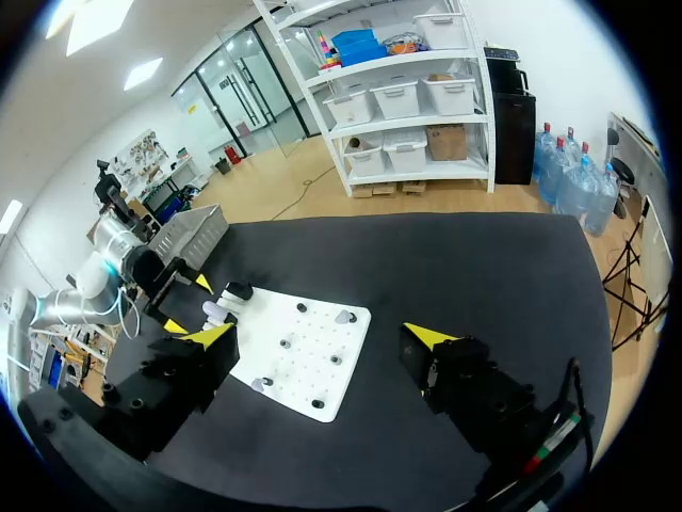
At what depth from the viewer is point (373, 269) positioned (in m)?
0.336

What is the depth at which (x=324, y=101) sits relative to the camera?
4.211ft

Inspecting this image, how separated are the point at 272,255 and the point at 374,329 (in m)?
0.266

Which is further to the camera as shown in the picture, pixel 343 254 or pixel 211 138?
pixel 211 138

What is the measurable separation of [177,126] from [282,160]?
117.29 inches

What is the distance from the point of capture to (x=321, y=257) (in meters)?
0.396

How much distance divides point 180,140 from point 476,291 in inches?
212.56

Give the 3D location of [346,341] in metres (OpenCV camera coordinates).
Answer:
(0.025, 0.118, 0.269)

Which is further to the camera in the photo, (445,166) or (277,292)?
(445,166)

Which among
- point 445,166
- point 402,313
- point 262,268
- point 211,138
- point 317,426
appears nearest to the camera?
point 317,426

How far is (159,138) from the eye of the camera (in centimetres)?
326.7

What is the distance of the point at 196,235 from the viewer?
514mm

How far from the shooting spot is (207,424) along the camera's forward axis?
23.7 cm

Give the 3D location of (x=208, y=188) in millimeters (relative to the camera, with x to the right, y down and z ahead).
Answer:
(-2343, -1196, 3895)

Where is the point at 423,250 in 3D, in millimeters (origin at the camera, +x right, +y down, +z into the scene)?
(146, 2, 321)

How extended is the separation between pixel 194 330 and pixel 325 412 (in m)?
0.326

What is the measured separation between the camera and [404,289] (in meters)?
0.292

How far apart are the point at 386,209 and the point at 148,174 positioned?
4.393 metres

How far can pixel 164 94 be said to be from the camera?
3097 millimetres

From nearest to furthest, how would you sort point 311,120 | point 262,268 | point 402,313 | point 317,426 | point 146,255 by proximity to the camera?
point 317,426 < point 402,313 < point 146,255 < point 262,268 < point 311,120

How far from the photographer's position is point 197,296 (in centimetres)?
46.1

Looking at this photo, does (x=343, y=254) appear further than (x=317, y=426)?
Yes

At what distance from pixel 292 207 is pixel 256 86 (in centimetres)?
197.7
